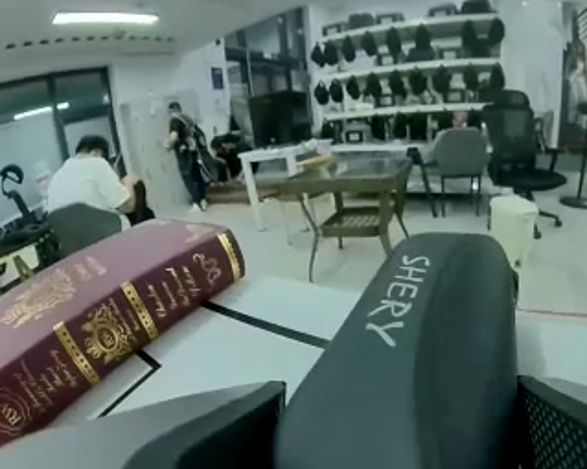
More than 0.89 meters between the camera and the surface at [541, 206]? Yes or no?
Yes.
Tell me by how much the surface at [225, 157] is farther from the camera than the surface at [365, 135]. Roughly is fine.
2.1 meters.
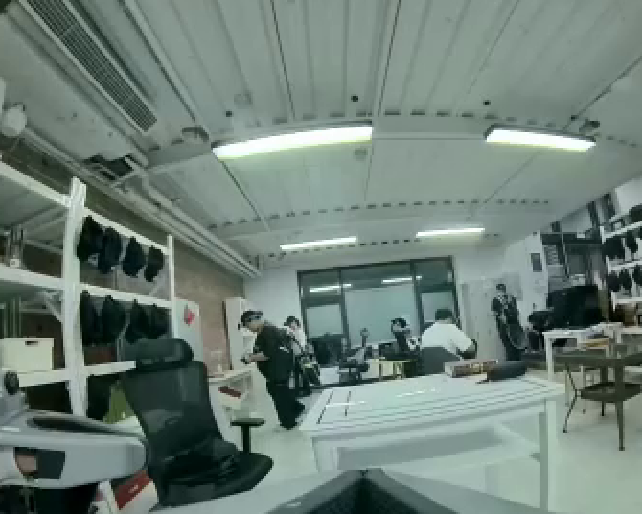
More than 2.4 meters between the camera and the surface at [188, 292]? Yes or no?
Yes.
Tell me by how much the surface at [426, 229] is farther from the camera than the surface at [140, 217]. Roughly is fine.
1.5 meters.
